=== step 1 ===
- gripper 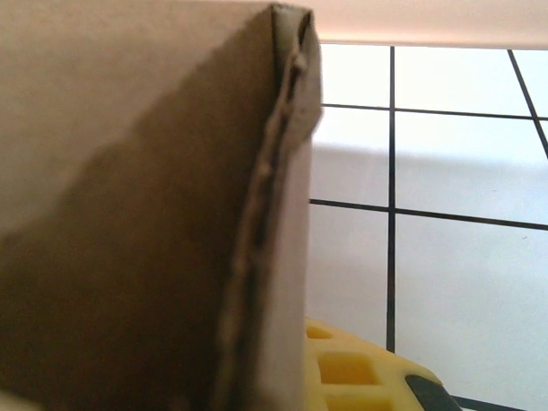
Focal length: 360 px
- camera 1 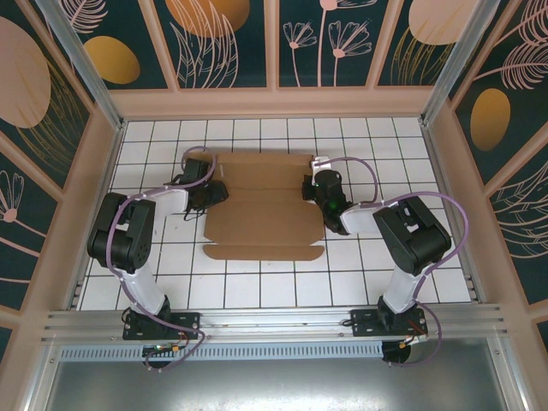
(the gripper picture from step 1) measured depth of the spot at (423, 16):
0.34 m
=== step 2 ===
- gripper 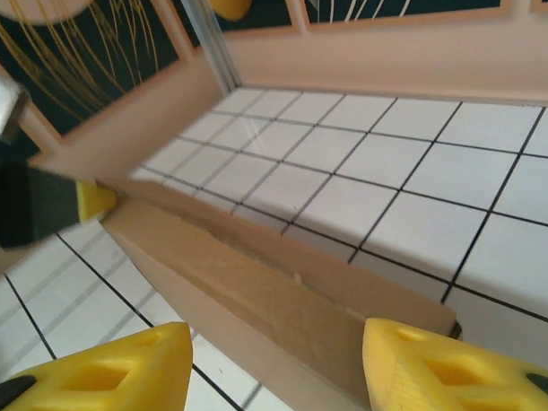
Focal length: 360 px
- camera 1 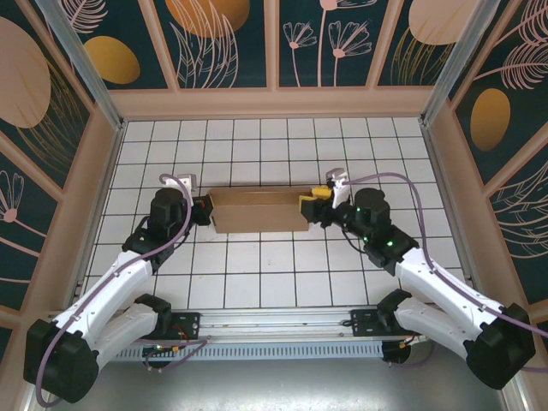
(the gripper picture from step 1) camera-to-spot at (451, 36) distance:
0.34 m
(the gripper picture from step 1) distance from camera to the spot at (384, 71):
0.31 m
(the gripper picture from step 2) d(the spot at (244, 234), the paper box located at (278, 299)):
0.06 m
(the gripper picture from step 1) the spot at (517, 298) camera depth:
0.18 m
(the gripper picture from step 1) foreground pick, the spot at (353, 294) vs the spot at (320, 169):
The spot at (353, 294)
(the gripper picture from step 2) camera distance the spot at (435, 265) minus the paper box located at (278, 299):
0.16 m
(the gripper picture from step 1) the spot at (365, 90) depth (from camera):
0.29 m
